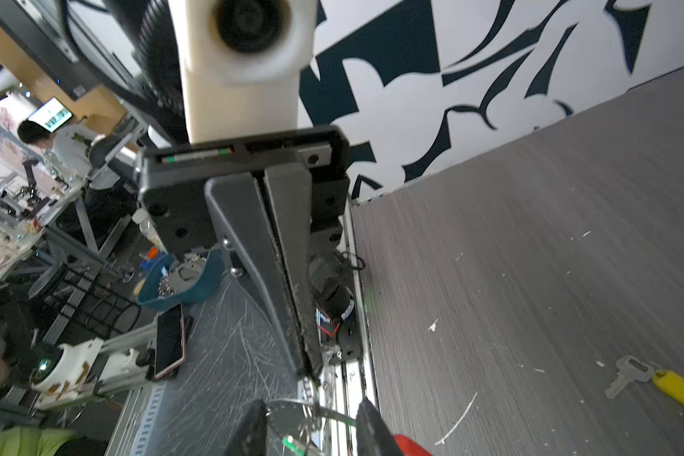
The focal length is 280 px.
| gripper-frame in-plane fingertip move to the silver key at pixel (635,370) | 0.346 meters right, 0.151 meters down. |
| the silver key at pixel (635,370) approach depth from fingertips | 0.148 meters. |
